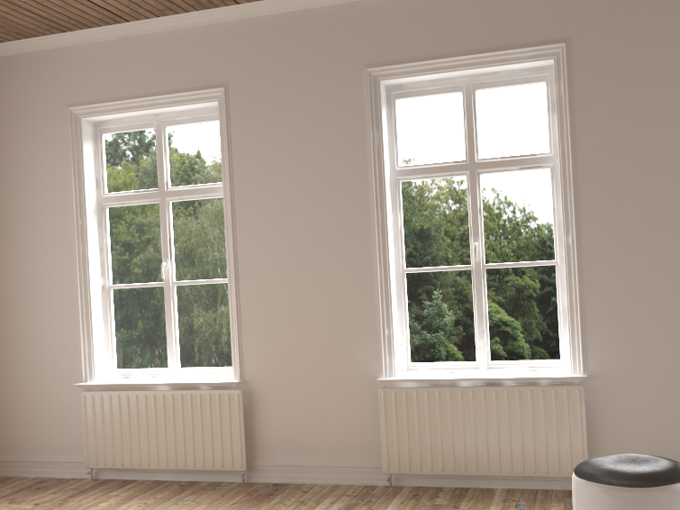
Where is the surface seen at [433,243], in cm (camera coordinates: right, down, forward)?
(60, -7, 507)

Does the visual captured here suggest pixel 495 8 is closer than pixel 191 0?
Yes

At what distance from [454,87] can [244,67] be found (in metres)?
1.37

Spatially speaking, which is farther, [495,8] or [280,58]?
[280,58]

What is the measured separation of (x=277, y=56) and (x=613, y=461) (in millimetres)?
3203

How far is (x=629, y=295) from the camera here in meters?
4.51

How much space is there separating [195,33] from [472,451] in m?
3.23

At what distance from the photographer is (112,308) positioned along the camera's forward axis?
5768mm

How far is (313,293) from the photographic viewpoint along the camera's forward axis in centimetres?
509

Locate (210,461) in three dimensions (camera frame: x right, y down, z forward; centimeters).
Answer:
(-85, 136, 522)

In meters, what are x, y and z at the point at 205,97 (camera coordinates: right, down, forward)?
(-0.89, -1.04, 5.36)

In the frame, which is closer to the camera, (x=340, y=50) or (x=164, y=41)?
(x=340, y=50)

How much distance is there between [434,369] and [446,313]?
1.20ft

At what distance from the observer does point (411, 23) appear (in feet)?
16.1

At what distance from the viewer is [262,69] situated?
522 centimetres

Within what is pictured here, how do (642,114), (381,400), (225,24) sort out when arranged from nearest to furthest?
(642,114) < (381,400) < (225,24)

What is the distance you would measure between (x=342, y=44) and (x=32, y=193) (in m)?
2.47

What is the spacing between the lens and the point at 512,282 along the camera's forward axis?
4.92 meters

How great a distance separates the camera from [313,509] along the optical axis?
450 cm

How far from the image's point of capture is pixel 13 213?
19.0 ft

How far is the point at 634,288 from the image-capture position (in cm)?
451

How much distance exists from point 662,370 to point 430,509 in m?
1.52

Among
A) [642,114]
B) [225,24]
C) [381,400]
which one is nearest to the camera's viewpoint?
[642,114]
